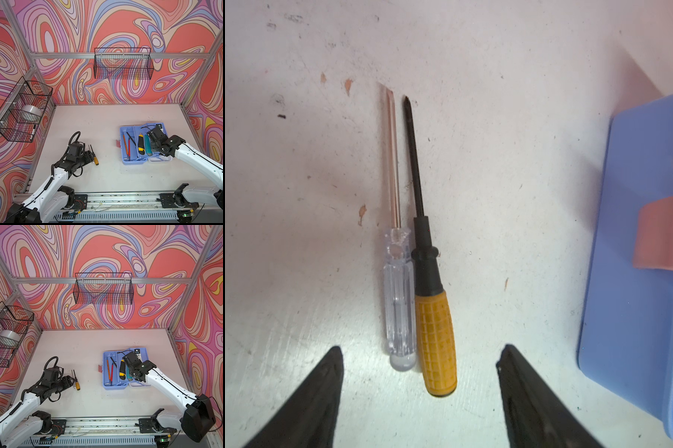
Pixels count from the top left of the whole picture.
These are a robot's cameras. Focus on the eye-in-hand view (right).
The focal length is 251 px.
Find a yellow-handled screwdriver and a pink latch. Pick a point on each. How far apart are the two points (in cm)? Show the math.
Yellow-handled screwdriver: at (435, 341), depth ≈ 14.0 cm
Pink latch: at (662, 238), depth ≈ 17.5 cm
Difference in the image plane ≈ 16.9 cm
Depth difference = 17.5 − 14.0 = 3.5 cm
Total distance = √(difference in the image plane² + depth difference²) = √(16.9² + 3.5²) = 17.3 cm
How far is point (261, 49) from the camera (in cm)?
11.4
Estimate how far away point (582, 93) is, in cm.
23.5
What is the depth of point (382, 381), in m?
0.146
